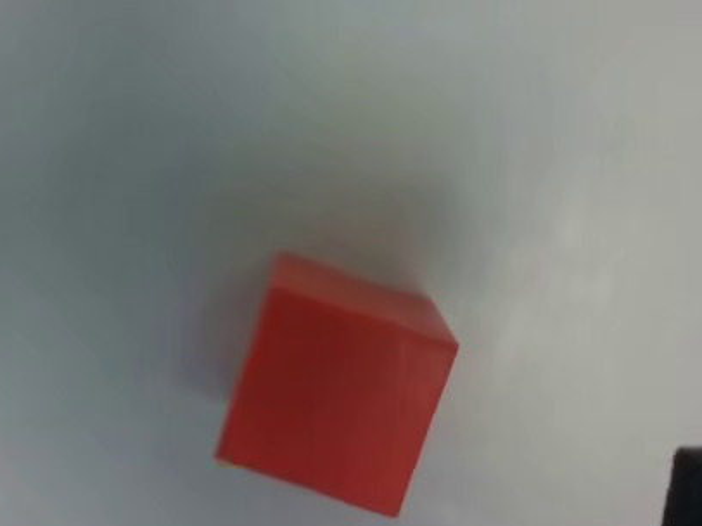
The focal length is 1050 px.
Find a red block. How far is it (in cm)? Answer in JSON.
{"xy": [350, 357], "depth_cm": 21.8}
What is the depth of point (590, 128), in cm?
24.6
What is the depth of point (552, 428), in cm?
25.4
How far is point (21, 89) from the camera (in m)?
0.25
